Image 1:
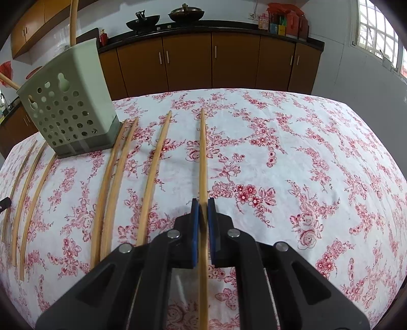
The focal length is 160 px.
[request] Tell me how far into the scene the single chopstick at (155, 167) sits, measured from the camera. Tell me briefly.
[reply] About 162 mm.
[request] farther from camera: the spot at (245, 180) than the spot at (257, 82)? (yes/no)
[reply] no
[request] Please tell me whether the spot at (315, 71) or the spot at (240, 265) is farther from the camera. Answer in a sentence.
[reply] The spot at (315, 71) is further away.
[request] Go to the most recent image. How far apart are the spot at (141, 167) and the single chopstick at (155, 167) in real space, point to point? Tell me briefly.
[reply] 18 mm
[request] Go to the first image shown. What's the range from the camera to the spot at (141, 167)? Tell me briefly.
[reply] Looks like 164 mm.
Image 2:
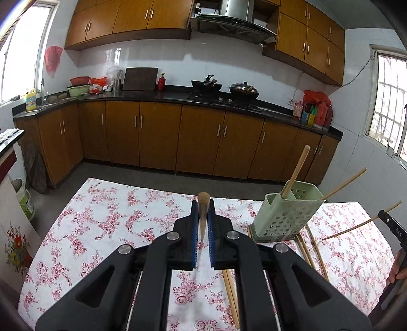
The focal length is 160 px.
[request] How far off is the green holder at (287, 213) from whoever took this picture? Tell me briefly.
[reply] Approximately 273 mm.
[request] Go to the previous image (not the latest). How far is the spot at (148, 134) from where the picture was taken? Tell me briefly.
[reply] About 202 mm.
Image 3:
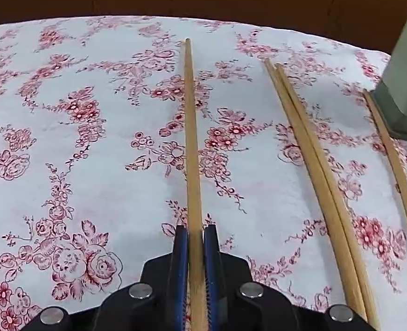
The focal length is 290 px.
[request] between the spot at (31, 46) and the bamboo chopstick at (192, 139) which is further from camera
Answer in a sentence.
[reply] That's the spot at (31, 46).
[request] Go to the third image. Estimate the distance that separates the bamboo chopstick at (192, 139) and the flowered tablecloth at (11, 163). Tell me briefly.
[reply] Looks like 114 mm.
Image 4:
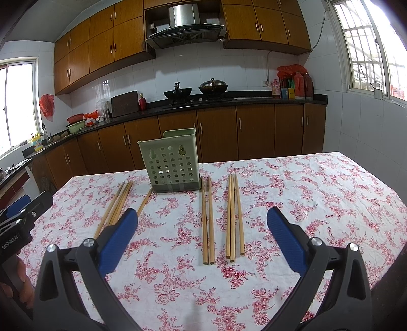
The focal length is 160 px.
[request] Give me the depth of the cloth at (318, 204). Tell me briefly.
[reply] 278 mm, roughly.
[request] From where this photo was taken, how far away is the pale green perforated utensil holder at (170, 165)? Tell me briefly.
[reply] Roughly 368 mm.
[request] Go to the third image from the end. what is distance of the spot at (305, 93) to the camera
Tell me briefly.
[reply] Depth: 1663 mm.
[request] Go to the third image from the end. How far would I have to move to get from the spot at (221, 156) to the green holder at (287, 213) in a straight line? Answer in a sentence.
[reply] The distance is about 1277 mm.
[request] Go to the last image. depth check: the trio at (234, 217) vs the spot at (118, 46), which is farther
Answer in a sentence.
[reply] I'd go with the spot at (118, 46).
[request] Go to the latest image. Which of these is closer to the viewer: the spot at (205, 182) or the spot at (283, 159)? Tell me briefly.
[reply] Should be the spot at (205, 182).
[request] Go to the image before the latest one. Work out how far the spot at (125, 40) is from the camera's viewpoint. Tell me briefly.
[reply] 235 mm or so.
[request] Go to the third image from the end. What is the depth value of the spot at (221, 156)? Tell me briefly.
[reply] Somewhere near 1535 mm.
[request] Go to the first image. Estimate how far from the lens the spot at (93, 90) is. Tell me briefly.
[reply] 132 mm or so.
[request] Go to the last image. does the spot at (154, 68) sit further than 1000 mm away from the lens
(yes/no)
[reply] yes
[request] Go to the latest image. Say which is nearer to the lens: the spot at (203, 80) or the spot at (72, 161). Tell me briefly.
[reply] The spot at (72, 161), by the look of it.
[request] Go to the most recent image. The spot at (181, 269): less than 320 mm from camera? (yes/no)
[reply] yes
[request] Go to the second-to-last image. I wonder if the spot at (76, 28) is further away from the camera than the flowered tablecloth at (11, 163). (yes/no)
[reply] yes
